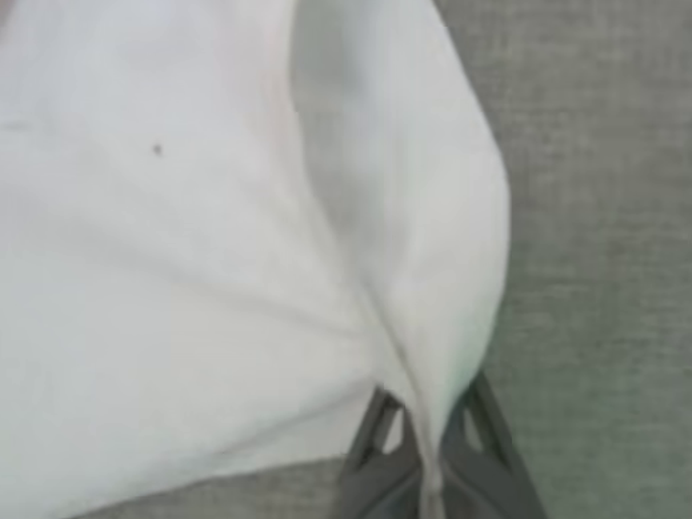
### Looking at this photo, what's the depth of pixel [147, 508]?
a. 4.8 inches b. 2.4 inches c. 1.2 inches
a.

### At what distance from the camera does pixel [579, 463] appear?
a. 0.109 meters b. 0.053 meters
a.

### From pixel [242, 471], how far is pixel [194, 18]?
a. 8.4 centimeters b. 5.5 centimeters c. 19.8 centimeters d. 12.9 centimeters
a.

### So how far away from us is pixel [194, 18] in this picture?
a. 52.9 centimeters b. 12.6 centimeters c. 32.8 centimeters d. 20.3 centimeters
b.

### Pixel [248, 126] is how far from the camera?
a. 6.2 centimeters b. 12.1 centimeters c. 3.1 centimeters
b.

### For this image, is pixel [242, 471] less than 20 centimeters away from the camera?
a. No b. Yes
b.

